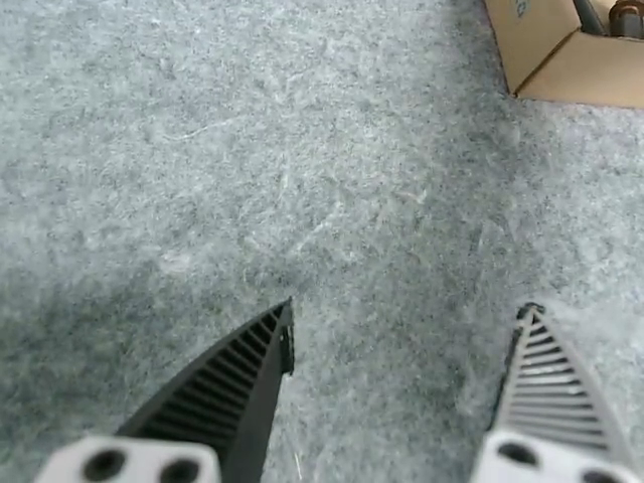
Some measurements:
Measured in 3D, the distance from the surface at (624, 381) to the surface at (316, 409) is 143 millimeters.
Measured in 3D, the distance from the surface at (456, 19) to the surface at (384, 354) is 201 millimeters.
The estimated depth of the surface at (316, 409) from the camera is 174 millimeters.
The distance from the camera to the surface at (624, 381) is 207 millimeters.
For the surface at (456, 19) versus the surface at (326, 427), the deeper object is the surface at (456, 19).
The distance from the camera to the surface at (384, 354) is 187 millimeters.
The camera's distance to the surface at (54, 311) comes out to 167 millimeters.
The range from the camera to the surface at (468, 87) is 251 millimeters.
